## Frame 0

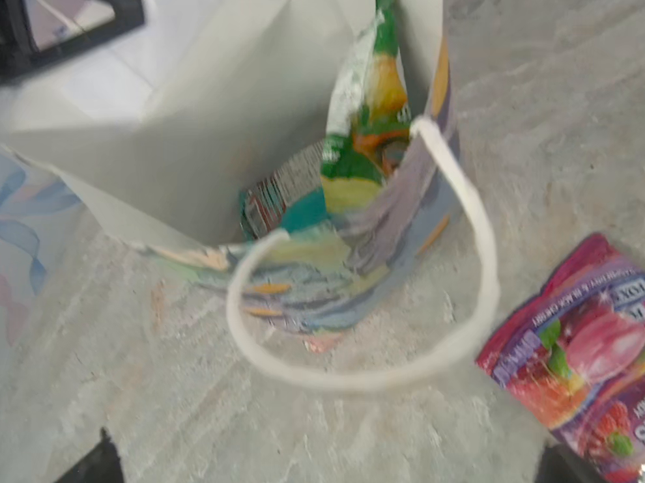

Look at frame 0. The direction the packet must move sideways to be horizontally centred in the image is left.
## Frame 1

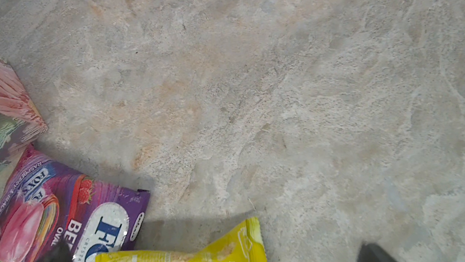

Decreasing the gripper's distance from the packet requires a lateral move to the left.
